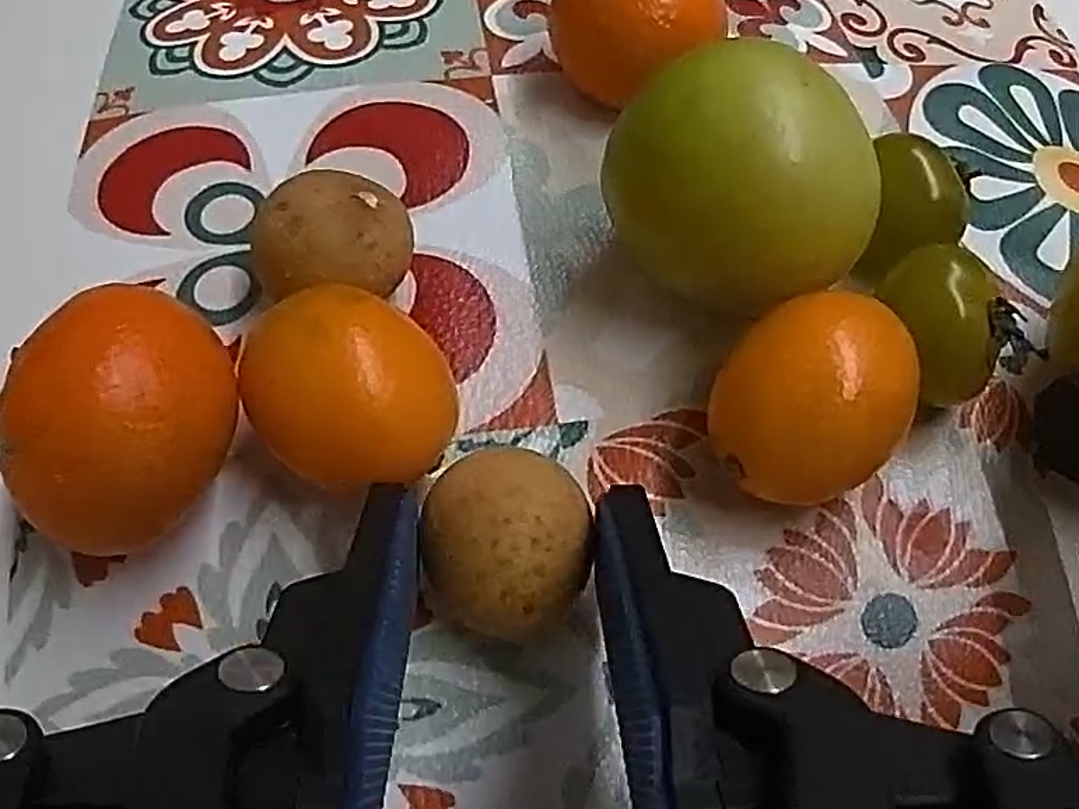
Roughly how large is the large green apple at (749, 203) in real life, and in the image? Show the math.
True span ~ 4.3 cm
Edges: (691, 51), (786, 296)
Span in pixels = sqrt((786 - 691)**2 + (296 - 51)**2) = 263 px
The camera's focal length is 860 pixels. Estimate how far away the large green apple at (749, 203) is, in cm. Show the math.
Distance = focal length * true span / span in pixels = 860 * 4.3 / 263 = 14.1 cm
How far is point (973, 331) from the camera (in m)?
0.13
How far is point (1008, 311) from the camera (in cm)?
13.7
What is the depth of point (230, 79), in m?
0.20
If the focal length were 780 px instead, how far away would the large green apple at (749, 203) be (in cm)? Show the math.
Distance = focal length * true span / span in pixels = 780 * 4.3 / 263 = 12.8 cm
